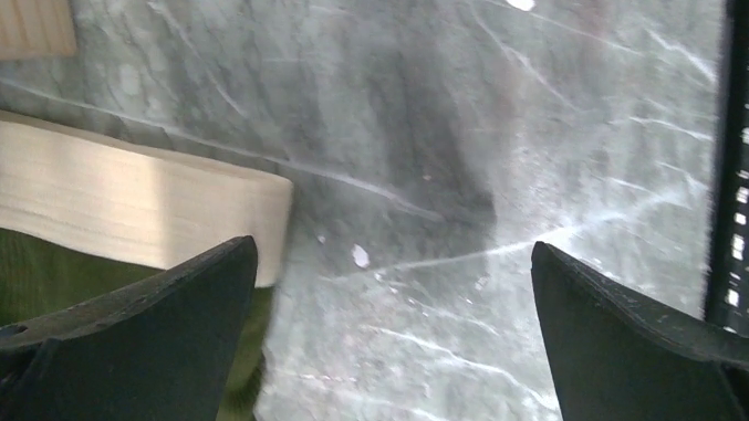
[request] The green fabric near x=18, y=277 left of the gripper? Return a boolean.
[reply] True
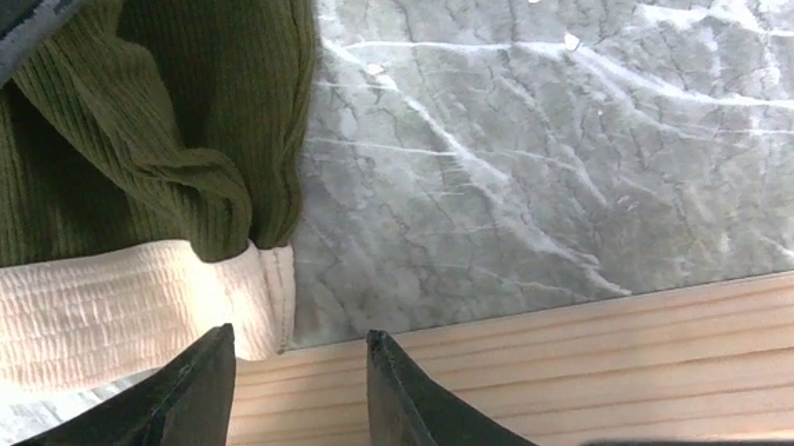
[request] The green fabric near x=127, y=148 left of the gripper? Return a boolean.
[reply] True
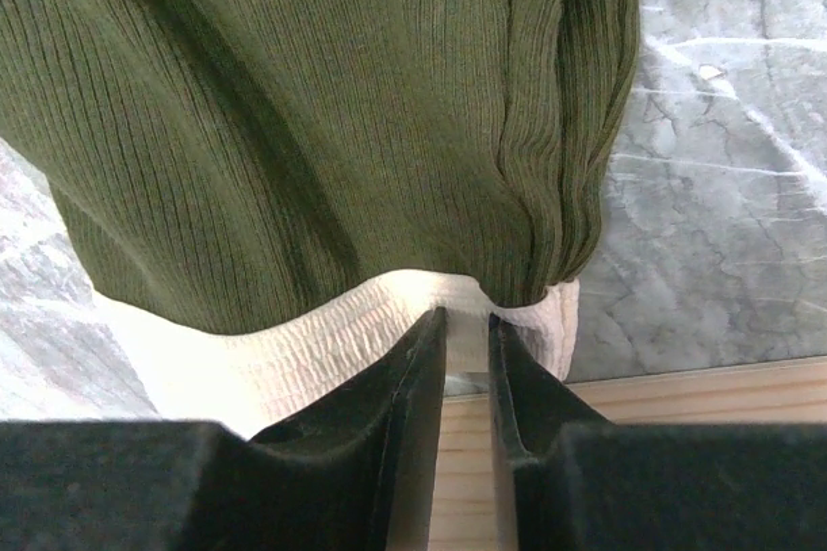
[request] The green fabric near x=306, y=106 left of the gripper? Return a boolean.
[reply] True
